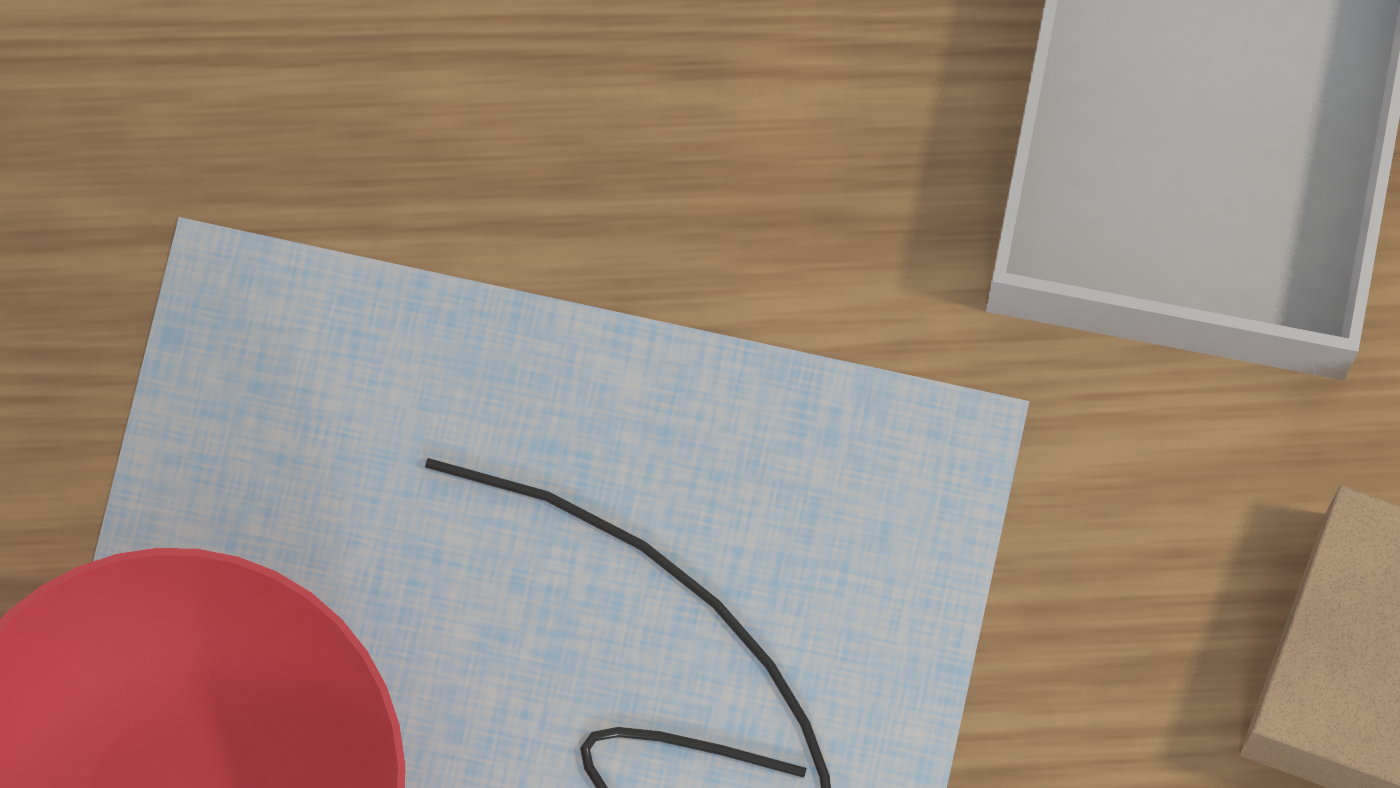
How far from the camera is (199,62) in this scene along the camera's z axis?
2.508 m

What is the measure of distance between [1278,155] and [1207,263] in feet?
0.182

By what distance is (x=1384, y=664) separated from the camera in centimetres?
239.6

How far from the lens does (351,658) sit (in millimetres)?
2391

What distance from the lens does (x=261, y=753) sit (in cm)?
243.6

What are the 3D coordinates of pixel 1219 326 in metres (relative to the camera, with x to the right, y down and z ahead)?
(0.210, -0.027, 2.436)

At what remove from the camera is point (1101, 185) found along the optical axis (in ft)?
8.188

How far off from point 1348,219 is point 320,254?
42.6cm

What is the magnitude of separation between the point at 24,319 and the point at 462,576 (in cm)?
21.1

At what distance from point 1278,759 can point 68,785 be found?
0.488 metres

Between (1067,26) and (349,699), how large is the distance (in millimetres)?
416

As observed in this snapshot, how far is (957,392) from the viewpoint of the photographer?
2.477m

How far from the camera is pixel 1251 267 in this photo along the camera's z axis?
2.488 metres

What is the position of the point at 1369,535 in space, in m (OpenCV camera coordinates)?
(0.268, 0.057, 2.408)

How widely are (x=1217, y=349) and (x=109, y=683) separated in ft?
1.551

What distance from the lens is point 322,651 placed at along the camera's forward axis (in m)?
2.408

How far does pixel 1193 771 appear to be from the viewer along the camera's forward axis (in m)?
2.443

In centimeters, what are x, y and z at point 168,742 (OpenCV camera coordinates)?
(-21.5, 14.1, 243.7)
